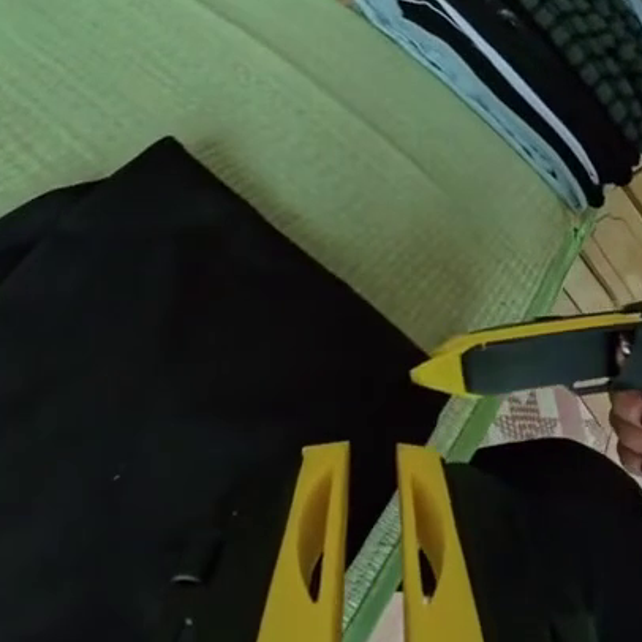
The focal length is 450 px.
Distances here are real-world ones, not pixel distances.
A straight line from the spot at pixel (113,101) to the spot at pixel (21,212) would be 10 cm long.
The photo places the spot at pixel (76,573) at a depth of 12 cm.
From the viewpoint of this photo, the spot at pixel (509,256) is 30 cm away.
